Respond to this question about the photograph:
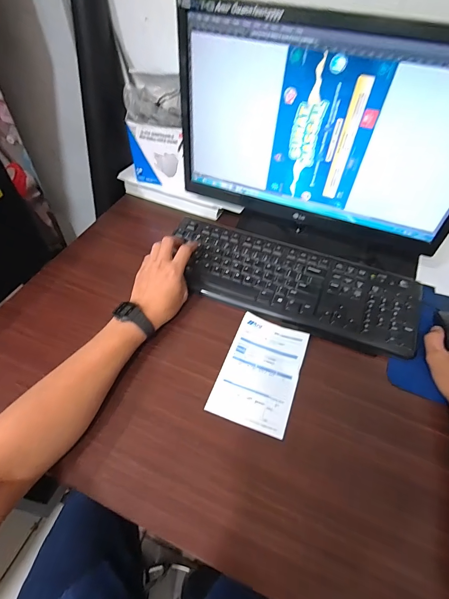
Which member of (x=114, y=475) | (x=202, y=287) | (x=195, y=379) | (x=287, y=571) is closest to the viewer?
(x=287, y=571)

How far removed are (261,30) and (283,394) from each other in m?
0.465

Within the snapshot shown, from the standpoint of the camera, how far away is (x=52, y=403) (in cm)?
36.2

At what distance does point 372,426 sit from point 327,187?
1.155ft

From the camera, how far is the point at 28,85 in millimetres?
705

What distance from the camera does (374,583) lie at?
1.075 feet

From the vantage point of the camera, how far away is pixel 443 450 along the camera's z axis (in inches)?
15.80

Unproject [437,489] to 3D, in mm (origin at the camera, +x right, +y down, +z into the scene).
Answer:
(254, 225, 379)

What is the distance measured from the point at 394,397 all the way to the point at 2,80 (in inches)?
38.56

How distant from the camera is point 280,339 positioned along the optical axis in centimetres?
49.0

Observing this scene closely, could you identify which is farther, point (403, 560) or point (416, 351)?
point (416, 351)

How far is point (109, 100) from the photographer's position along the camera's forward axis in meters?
0.623

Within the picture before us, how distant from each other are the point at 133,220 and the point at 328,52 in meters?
0.446

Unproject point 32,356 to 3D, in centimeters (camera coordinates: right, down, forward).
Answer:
(-28.5, 8.4, 47.3)

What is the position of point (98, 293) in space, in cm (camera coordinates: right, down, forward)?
(-21.8, -1.0, 55.0)

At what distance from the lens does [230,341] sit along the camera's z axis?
48.2cm

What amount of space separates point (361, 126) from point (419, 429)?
16.05 inches

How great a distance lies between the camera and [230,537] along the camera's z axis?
339 millimetres

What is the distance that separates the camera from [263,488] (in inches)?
14.30

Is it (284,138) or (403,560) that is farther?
(284,138)

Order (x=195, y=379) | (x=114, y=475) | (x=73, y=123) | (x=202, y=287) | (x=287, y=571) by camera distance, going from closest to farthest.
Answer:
(x=287, y=571) → (x=114, y=475) → (x=195, y=379) → (x=202, y=287) → (x=73, y=123)

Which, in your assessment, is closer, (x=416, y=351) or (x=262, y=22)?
(x=262, y=22)

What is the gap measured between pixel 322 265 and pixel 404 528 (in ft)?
1.221
